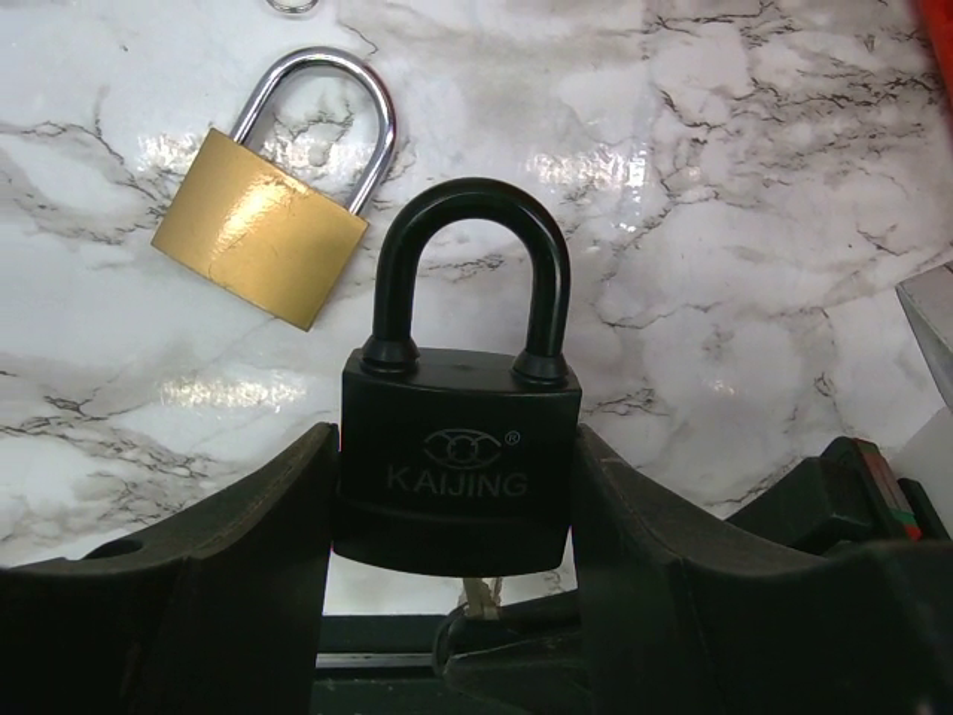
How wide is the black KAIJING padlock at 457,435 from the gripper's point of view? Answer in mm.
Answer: Approximately 51 millimeters.
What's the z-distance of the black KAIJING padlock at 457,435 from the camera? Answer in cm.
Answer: The depth is 12.4 centimeters.
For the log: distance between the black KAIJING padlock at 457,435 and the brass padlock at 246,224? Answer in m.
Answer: Best guess: 0.141 meters.
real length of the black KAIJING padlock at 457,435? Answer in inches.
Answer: close to 3.4 inches
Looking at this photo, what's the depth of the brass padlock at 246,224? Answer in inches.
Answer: 8.5 inches or so.
